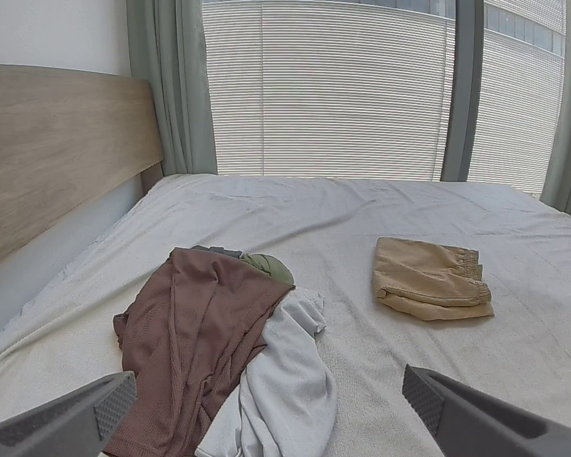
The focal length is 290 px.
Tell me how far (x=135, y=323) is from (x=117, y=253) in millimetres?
323

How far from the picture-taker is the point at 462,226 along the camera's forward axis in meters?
0.878

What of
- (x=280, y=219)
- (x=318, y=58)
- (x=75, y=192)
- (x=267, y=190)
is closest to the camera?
(x=75, y=192)

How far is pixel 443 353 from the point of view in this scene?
0.421m

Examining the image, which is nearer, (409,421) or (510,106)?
(409,421)

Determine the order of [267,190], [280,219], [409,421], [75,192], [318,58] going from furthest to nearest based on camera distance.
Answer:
1. [318,58]
2. [267,190]
3. [280,219]
4. [75,192]
5. [409,421]

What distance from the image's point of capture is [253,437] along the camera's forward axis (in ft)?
0.810

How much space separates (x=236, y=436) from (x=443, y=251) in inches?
23.32

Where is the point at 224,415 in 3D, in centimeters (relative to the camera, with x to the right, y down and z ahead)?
(-6.5, 20.8, 28.0)

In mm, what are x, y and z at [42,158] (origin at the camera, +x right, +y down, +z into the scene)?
(-575, -169, 537)

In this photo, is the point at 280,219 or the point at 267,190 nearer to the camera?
the point at 280,219

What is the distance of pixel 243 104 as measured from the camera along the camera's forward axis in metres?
1.378

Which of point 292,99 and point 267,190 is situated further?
point 292,99

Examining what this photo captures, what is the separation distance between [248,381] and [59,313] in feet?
1.247

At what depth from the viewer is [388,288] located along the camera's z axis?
1.711 feet

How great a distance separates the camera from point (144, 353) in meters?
0.349

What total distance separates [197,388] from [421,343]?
1.177ft

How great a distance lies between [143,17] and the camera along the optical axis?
40.64 inches

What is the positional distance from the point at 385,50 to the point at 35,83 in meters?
1.504

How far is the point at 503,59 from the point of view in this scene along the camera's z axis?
4.150 feet

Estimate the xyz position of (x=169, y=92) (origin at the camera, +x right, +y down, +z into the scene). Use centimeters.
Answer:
(-52.1, -62.4, 117.3)

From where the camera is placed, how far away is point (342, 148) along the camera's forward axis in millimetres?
1493

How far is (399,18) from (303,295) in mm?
1544
